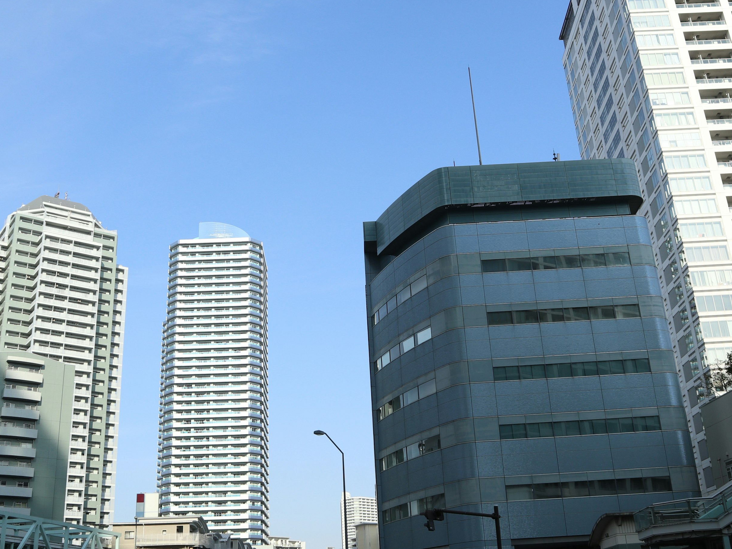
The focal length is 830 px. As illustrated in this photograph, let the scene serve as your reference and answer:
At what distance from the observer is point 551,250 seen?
6476cm

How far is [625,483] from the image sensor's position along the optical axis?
192ft

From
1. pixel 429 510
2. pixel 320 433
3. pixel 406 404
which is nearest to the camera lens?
pixel 429 510

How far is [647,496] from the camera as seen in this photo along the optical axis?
191 feet

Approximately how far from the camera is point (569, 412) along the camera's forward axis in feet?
197

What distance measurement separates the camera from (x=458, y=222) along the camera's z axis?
224 feet

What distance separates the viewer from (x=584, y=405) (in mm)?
60306

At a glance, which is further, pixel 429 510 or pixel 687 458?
pixel 687 458

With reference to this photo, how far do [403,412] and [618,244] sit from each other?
2142cm

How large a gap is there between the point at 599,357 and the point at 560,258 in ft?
26.6

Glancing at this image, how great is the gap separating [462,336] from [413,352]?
6.41 metres

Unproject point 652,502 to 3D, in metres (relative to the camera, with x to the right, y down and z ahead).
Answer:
(19.23, 15.34, 57.62)

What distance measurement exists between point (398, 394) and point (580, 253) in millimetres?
18347

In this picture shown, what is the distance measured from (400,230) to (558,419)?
71.5 ft

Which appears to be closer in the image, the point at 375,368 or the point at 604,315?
the point at 604,315

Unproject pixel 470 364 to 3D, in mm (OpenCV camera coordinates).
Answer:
(7551, 6534, 61121)

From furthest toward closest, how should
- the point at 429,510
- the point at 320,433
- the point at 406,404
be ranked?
the point at 406,404 → the point at 320,433 → the point at 429,510

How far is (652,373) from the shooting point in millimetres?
61543

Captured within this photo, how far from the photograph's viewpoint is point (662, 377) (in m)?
61.5

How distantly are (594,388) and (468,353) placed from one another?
9.24 meters

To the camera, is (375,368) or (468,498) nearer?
(468,498)

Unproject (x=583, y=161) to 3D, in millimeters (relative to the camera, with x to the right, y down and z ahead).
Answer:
(17862, -9271, 69025)

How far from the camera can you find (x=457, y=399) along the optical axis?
6079cm
